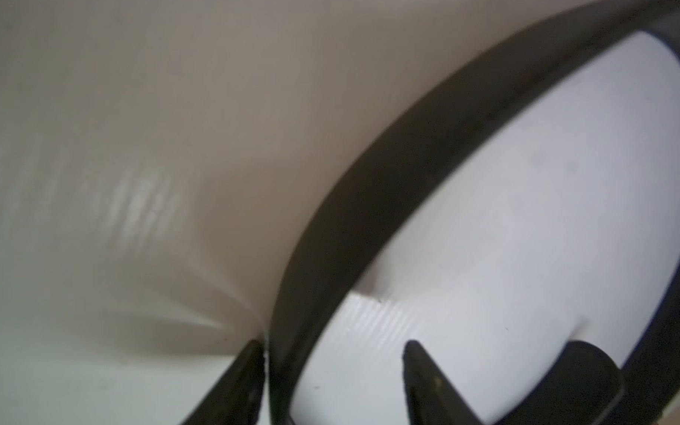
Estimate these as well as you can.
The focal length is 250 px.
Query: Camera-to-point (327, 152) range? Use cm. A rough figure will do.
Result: 8 cm
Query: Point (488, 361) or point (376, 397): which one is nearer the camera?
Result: Point (376, 397)
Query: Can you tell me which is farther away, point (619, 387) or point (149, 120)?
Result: Point (619, 387)
